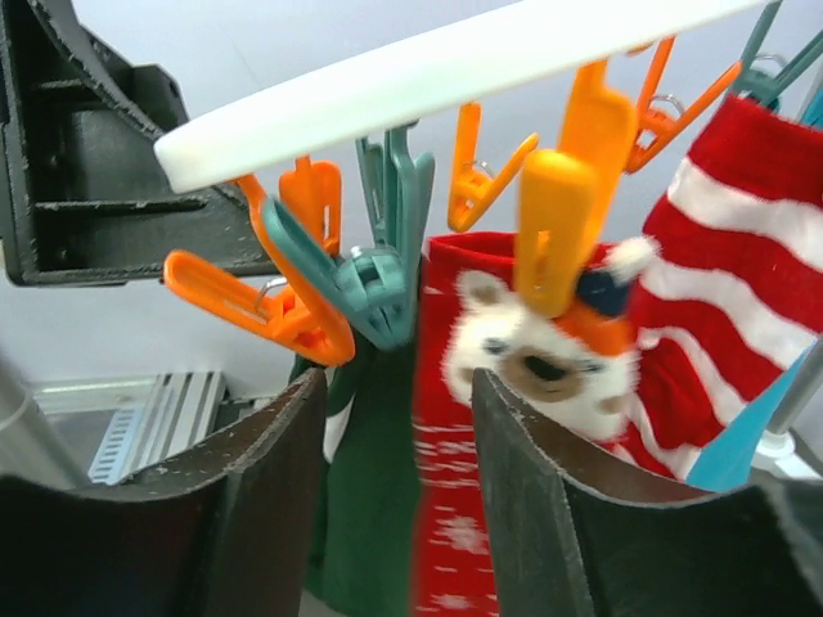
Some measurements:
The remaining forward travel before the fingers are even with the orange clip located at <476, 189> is 0.103 m.
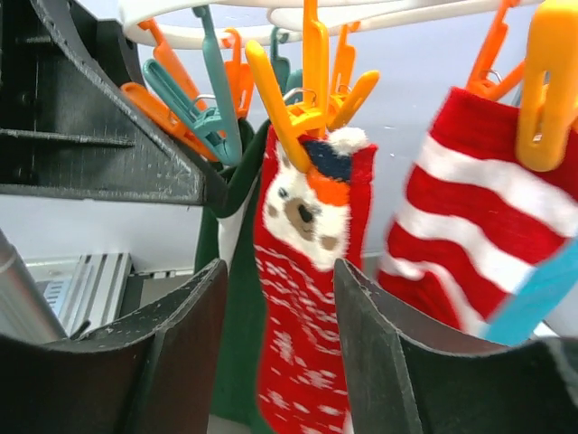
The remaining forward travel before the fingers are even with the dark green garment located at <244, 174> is 0.115 m.
